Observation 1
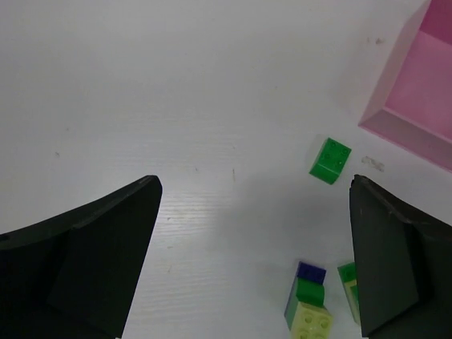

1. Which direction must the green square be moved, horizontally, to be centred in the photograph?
Left
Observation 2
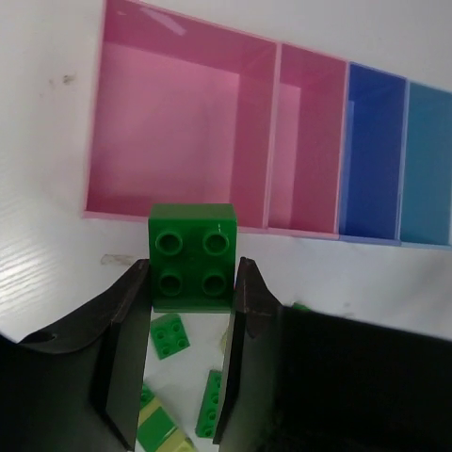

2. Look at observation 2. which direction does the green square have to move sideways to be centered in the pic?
Right
